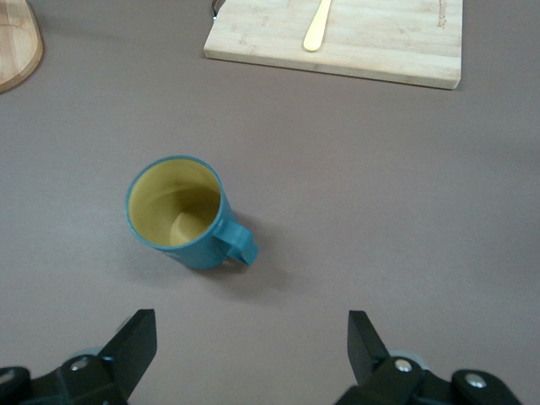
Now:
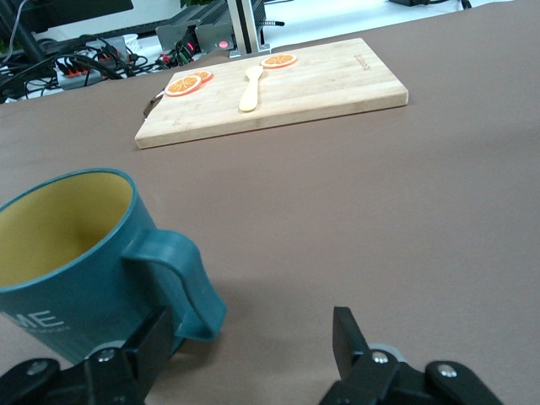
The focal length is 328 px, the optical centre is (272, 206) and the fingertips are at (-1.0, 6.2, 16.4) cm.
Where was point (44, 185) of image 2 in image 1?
[160, 163]
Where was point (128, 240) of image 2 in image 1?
[217, 227]
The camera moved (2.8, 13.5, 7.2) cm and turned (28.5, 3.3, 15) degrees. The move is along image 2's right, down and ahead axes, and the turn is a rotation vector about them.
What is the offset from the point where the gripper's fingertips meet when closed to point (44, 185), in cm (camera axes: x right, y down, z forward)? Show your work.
In image 1: (160, 163)
Lens distortion: small
Corrected for the turn = (160, 163) rotated by (-28.5, -3.3, -15) degrees = (142, 369)
Parallax in y = 369 - 185 = 184 px
Pixels from centre = 369 - 206 = 163 px
Depth = (focal length * move down - pixels from centre * move ahead) / parallax = (328 * 13.5 - 163 * 7.2) / 184 = (4428 - 1173.6) / 184 = 3254.4 / 184 = 17.7 cm
Right of the camera ~ -12.5 cm
Down from the camera ~ -1.1 cm
Offset = (right, down, depth) - fingertips = (-12.5, -1.1, 17.7) - (-1.0, 6.2, 16.4) = (-11.5, -7.3, 1.3) cm
Would closing now pinch that exact spot? no
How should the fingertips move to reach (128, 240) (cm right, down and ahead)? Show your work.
In image 1: (217, 227)
Lens distortion: small
Corrected for the turn = (217, 227) rotated by (-28.5, -3.3, -15) degrees = (218, 433)
Parallax in y = 433 - 240 = 193 px
Pixels from centre = 433 - 206 = 227 px
Depth = (focal length * move down - pixels from centre * move ahead) / parallax = (328 * 13.5 - 227 * 7.2) / 193 = (4428 - 1634.4) / 193 = 2793.6 / 193 = 14.5 cm
Right of the camera = (x - centre x) * depth / focal length = (128 - 272) * 14.5 / 328 = -6.4 cm
Down from the camera = (y - centre y) * depth / focal length = (240 - 206) * 14.5 / 328 = 1.5 cm
Offset = (right, down, depth) - fingertips = (-6.4, 1.5, 14.5) - (-1.0, 6.2, 16.4) = (-5.4, -4.7, -1.9) cm
Would closing now pinch that exact spot? no
